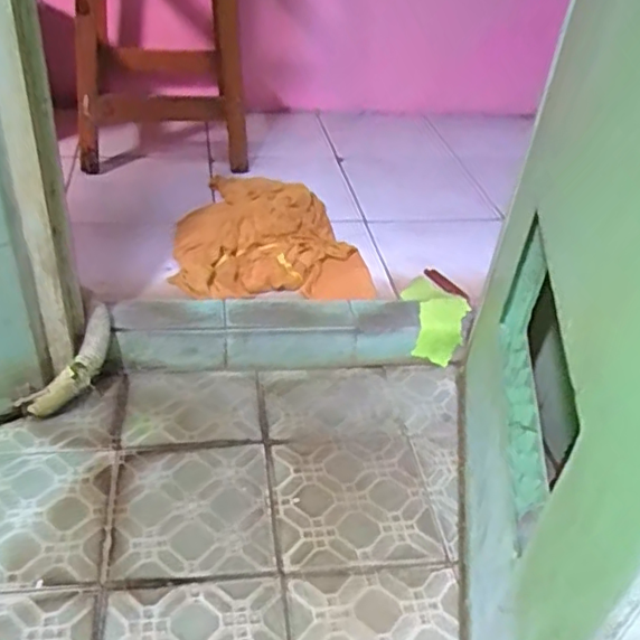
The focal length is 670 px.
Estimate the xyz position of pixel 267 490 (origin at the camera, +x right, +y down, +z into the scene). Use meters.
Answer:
(-0.068, 0.223, 0.865)

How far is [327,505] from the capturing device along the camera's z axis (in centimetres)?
85.6

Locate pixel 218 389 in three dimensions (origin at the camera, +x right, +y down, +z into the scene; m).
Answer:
(-0.156, 0.108, 1.022)

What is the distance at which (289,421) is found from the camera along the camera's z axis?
38.10 inches

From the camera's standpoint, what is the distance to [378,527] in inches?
32.95

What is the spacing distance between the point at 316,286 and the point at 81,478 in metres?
0.52

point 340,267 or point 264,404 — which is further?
point 340,267

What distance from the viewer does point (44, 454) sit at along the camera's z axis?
89.7cm

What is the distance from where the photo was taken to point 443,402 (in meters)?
1.03

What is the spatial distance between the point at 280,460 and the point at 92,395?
30.0 centimetres

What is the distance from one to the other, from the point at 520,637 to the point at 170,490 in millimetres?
494

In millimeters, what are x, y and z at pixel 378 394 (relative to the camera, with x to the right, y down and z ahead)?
(90, 115, 1034)

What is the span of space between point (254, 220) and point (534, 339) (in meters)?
0.64

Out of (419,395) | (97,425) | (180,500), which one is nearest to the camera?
(180,500)

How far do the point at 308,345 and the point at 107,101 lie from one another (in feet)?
2.97

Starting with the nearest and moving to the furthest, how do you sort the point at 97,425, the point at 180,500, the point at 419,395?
the point at 180,500
the point at 97,425
the point at 419,395

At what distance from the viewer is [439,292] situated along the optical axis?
119.4 centimetres

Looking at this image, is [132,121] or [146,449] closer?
[146,449]

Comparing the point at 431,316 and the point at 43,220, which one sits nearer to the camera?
the point at 43,220

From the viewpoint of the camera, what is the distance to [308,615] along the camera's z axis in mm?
735

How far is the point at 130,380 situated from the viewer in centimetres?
102.2

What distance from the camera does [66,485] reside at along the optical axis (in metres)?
0.85

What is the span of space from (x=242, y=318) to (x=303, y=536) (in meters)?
0.38
